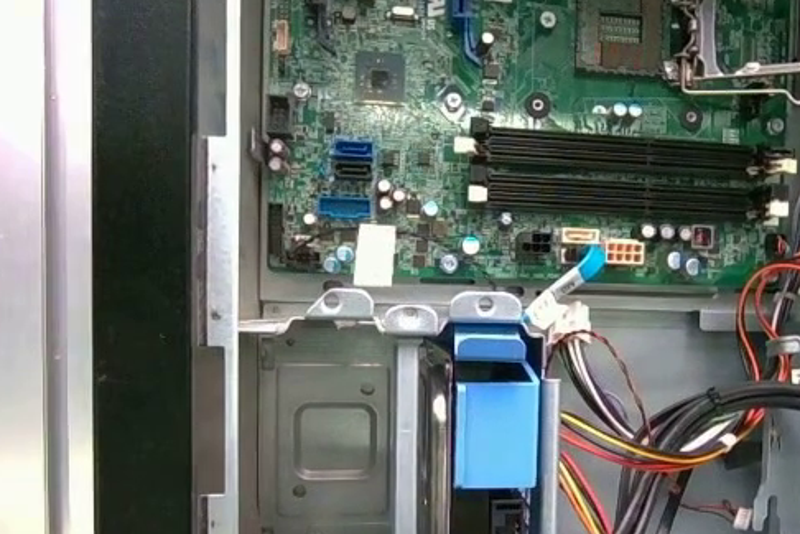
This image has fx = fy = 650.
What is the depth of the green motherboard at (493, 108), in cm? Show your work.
Actual size ≈ 24.4 cm
Endpoints: (268, 105), (784, 113)
Size in pixels = √((784 - 268)² + (113 - 105)²) = 516 px
Distance = focal length · actual size / size in pixels = 650 · 24.4 / 516 = 30.7 cm
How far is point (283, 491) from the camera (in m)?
0.30
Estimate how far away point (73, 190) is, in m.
0.29
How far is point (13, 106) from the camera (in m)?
0.28
